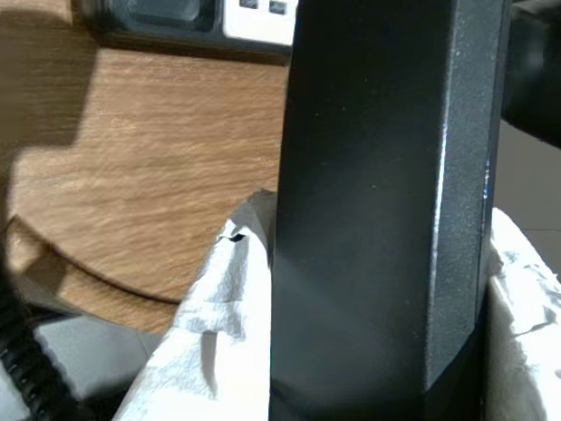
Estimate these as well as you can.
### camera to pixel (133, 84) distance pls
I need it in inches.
12.7 in

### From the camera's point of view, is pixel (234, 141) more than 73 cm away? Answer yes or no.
no

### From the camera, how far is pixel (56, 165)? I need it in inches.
11.5 in

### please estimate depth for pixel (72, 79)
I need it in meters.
0.297 m

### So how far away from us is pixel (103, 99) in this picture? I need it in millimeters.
310 mm

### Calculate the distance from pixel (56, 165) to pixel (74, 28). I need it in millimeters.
68 mm

